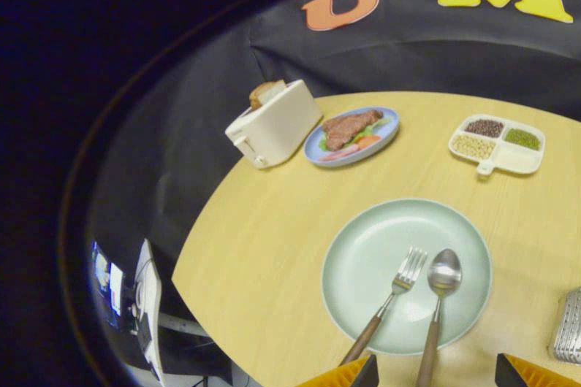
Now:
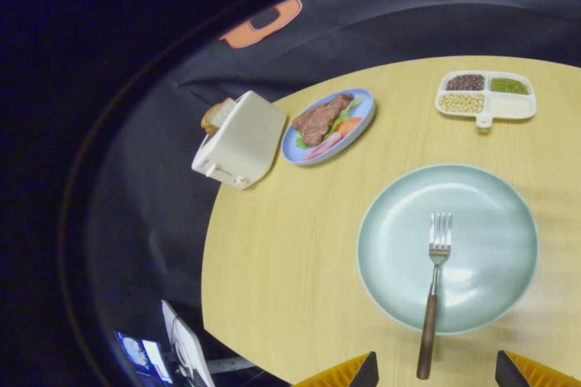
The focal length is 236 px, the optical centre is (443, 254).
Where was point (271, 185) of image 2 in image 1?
[283, 174]
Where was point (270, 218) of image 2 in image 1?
[268, 203]
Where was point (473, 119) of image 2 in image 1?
[476, 164]
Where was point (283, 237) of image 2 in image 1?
[272, 224]
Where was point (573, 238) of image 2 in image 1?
[531, 295]
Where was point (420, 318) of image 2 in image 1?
[357, 332]
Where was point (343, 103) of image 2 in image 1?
[372, 119]
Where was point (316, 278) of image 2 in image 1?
[285, 270]
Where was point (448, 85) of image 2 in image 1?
[467, 127]
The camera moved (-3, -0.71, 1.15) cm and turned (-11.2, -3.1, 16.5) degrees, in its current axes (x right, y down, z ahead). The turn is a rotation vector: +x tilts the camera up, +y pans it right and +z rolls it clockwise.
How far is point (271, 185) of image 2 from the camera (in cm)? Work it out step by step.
In image 1: (283, 174)
Lens distortion: too large to triangulate
Estimated depth ~ 34.3 cm
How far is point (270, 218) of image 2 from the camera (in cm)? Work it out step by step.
In image 1: (268, 203)
Lens distortion: too large to triangulate
Estimated depth ~ 32.7 cm
